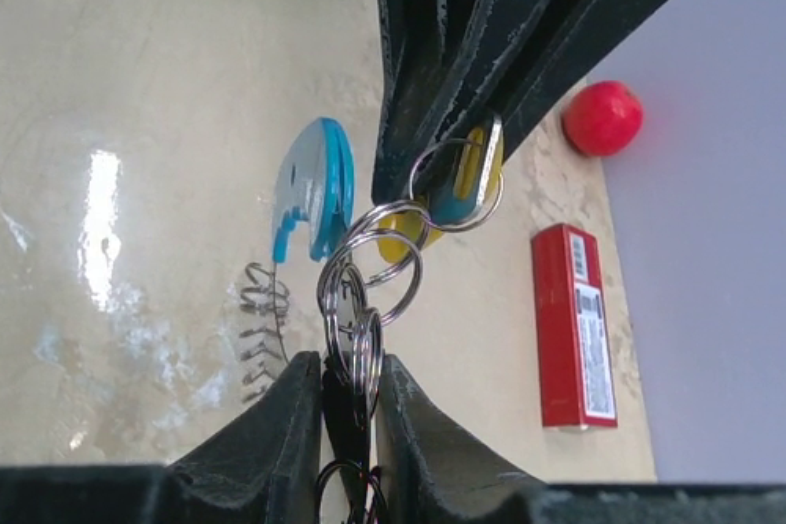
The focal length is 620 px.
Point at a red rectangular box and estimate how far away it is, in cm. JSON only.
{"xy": [572, 345], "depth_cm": 54.1}
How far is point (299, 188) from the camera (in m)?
0.16
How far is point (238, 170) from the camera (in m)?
0.45
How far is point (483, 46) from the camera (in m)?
0.11
